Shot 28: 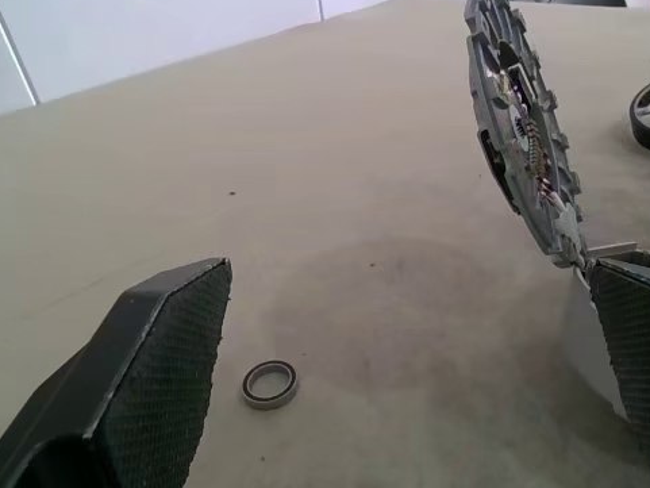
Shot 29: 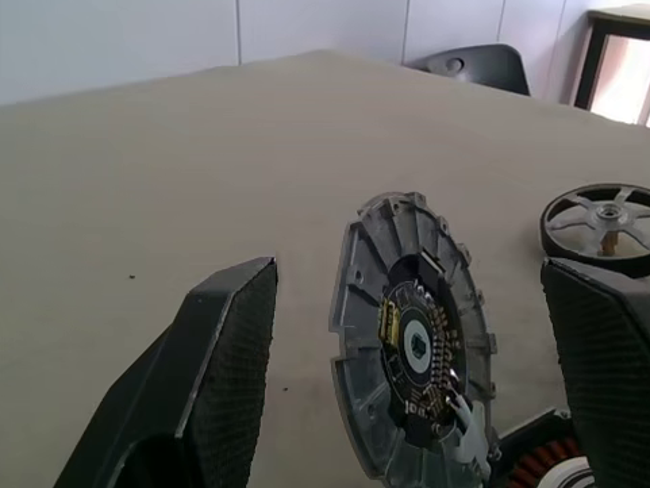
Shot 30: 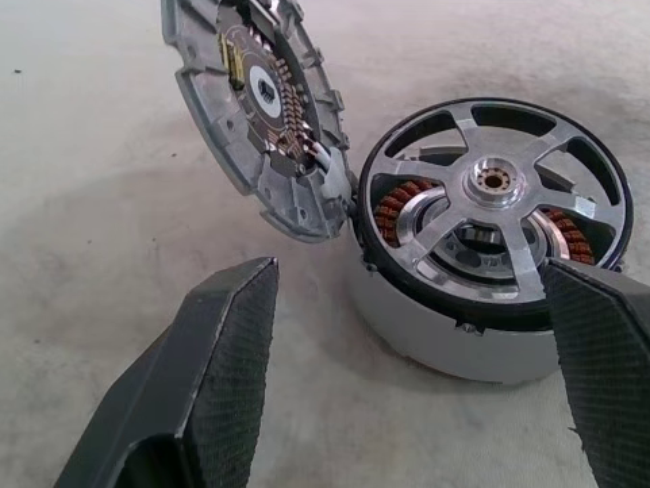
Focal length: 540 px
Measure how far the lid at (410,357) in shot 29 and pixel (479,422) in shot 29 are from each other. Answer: 1.5 inches.
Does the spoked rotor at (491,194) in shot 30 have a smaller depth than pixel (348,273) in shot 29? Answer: No.
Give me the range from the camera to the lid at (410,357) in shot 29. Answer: 5.8 inches.
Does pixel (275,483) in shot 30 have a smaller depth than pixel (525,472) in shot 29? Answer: Yes.
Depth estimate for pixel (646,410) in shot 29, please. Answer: 2.6 inches.
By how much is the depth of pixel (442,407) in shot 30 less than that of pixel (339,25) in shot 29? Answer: 28.4 inches.
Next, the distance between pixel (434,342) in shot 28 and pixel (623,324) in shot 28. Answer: 4.8 inches.
